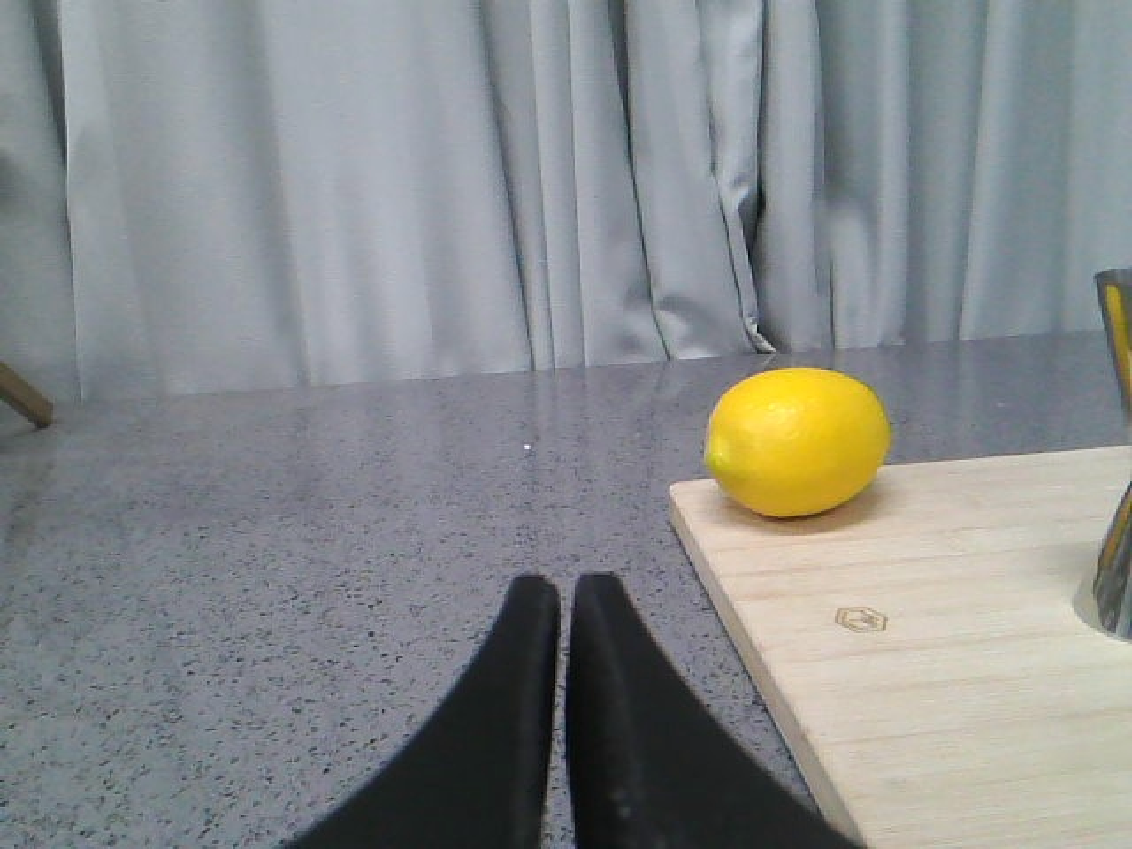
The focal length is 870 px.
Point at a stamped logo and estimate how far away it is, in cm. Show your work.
Location: (862, 619)
Opposite edges: (835, 619), (887, 619)
Span in pixels = 887 - 835 = 52 px
Real span ≈ 1.7 cm
Distance from the camera = focal length · real span / span in pixels = 870 · 1.7 / 52 = 28.4 cm
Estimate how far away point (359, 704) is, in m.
0.304
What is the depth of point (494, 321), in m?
0.738
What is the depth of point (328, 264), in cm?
72.8
